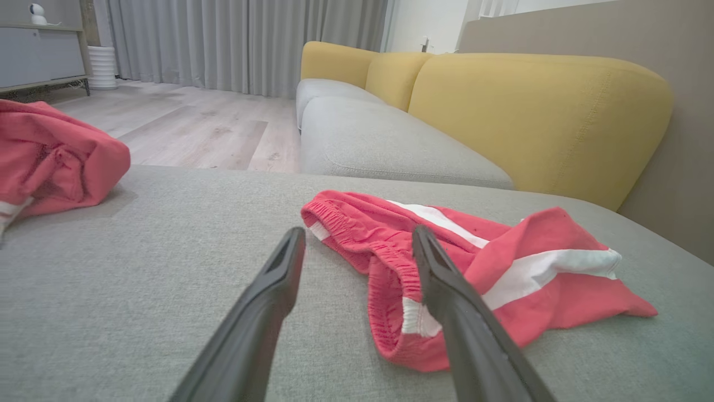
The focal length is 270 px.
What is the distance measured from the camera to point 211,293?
200 mm

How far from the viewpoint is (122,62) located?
9.690ft

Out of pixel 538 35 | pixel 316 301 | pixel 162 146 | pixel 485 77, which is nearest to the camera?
pixel 316 301

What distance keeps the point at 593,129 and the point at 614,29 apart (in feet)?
1.713

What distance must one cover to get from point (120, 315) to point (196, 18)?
3.883m

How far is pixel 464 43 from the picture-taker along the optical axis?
1.663 metres

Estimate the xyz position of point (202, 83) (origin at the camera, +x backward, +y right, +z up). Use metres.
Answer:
(-3.225, -1.863, 1.565)

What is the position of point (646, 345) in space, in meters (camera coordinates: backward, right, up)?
(-0.226, 0.256, -0.117)

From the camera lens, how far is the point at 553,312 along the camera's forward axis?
212 mm

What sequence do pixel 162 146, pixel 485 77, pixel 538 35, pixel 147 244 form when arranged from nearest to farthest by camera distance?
pixel 147 244 → pixel 485 77 → pixel 538 35 → pixel 162 146

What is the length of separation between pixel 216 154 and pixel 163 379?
151.8 centimetres

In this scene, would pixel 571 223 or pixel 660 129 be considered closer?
pixel 571 223

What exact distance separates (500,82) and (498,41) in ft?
2.250

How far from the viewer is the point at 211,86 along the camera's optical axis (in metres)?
3.257

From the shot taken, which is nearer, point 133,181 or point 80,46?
point 133,181

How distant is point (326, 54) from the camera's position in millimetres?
2552

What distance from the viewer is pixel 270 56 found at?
3.231 meters

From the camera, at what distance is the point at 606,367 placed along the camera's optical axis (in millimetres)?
202

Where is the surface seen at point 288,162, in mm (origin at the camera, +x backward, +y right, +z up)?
(-1507, -380, 279)

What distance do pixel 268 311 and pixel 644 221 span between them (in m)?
1.069

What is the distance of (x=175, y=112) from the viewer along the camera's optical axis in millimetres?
2075

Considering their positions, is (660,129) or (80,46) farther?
(80,46)

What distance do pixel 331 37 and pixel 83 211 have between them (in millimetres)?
3681
